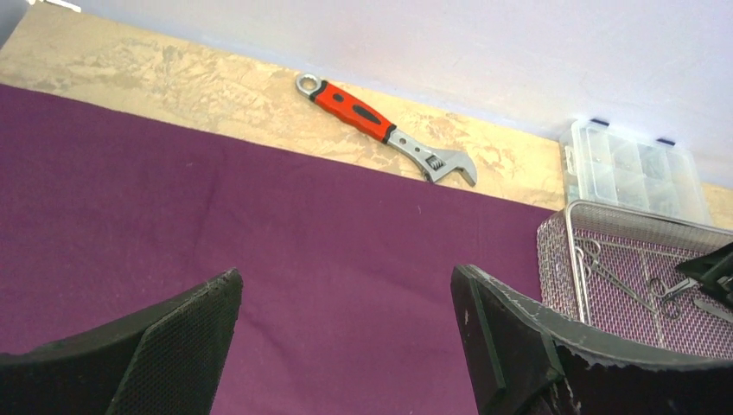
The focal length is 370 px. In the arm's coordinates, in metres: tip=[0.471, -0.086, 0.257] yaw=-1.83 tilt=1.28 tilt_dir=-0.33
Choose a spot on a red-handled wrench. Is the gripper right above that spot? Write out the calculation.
Red-handled wrench: pixel (436, 160)
Going straight down, the gripper lands at: (303, 335)
Error right in the picture ≈ 0.145 m
Error up in the picture ≈ 0.209 m
Picture right, in the arm's axes = (cos(yaw), sin(yaw)) = (cos(-1.83), sin(-1.83)) = (-0.256, -0.967)
Picture up, in the arm's axes = (-sin(yaw), cos(yaw)) = (0.967, -0.256)
Move = error right × picture right + error up × picture up = 0.145 × (-0.256, -0.967) + 0.209 × (0.967, -0.256) = (0.165, -0.194) m
New position = tip + move = (0.471, -0.086) + (0.165, -0.194) = (0.636, -0.280) m
Distance to move = √(0.165² + (-0.194)²) = 0.255 m
Lined up (within 0.02 m)? 0.255 ≥ 0.02, so no
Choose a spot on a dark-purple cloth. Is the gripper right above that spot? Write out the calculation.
Dark-purple cloth: pixel (149, 203)
Going straight down, the gripper lands at: (303, 335)
Error right in the picture ≈ -0.161 m
Error up in the picture ≈ 0.119 m
Picture right, in the arm's axes = (cos(yaw), sin(yaw)) = (cos(-1.83), sin(-1.83)) = (-0.256, -0.967)
Picture up, in the arm's axes = (-sin(yaw), cos(yaw)) = (0.967, -0.256)
Move = error right × picture right + error up × picture up = -0.161 × (-0.256, -0.967) + 0.119 × (0.967, -0.256) = (0.156, 0.125) m
New position = tip + move = (0.471, -0.086) + (0.156, 0.125) = (0.627, 0.039) m
Distance to move = √(0.156² + 0.125²) = 0.200 m
Lined up (within 0.02 m)? 0.200 ≥ 0.02, so no
